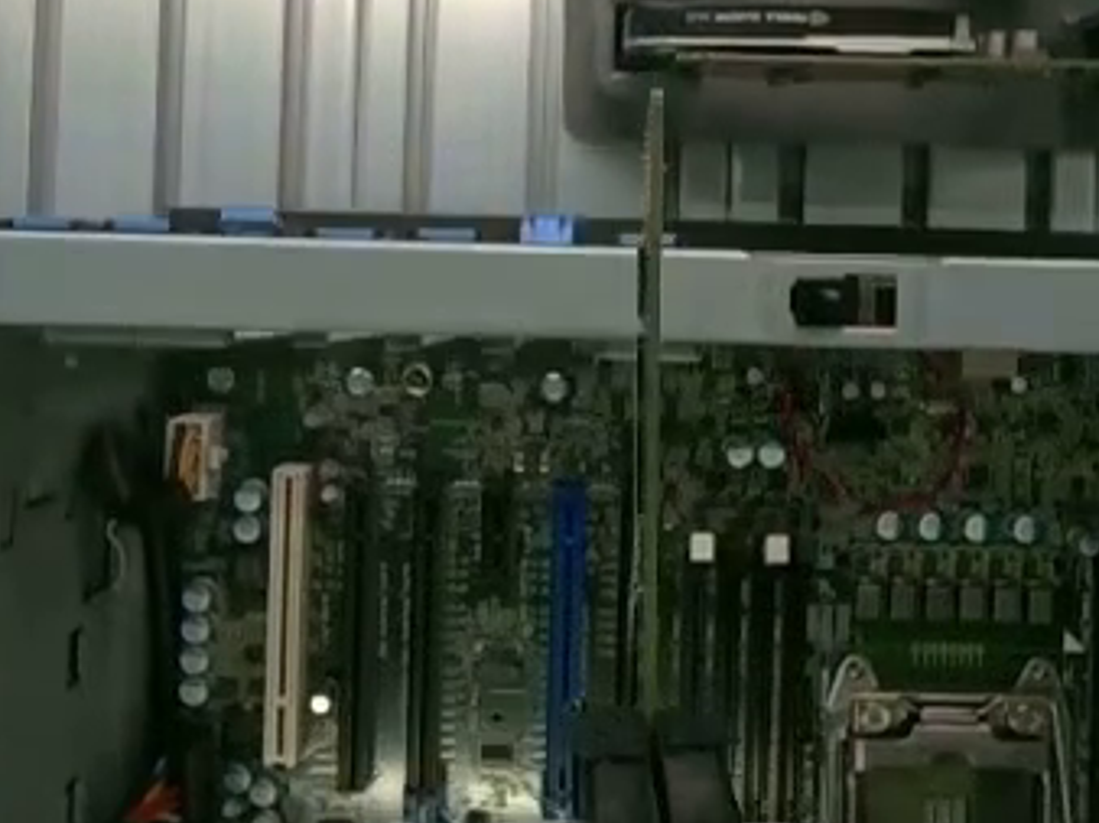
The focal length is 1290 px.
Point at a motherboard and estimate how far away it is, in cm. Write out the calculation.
Pixel: (414, 580)
Opposite edges: (174, 615), (1098, 610)
Size in the image = sqrt((1098 - 174)**2 + (615 - 610)**2) = 924 px
True size ~ 27.7 cm
Depth = focal length * true size / size in the image = 1290 * 27.7 / 924 = 38.7 cm
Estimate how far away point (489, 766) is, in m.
0.381
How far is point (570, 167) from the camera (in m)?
0.407
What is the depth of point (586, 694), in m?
0.380
